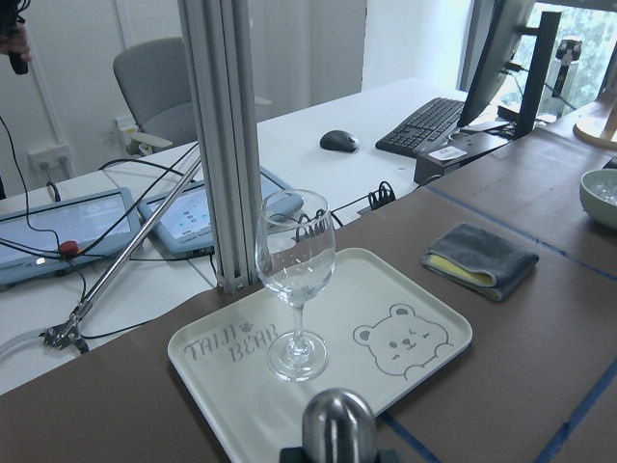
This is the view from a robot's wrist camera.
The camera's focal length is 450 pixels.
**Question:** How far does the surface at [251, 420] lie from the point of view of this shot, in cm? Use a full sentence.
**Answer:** Measured from the camera, the surface at [251, 420] is 46.1 cm away.

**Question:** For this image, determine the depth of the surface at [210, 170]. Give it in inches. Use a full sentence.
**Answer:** From where the picture was taken, the surface at [210, 170] is about 21.0 in away.

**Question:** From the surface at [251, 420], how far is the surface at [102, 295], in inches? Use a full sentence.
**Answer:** Measured point to point, the surface at [251, 420] and the surface at [102, 295] are 15.3 in apart.

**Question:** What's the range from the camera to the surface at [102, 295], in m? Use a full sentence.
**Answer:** The distance between the lens and the surface at [102, 295] is 0.722 m.

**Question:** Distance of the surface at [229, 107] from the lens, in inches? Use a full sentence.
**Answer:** The surface at [229, 107] has a depth from the camera of 19.8 in.

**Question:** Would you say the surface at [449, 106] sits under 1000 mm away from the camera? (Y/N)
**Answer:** N

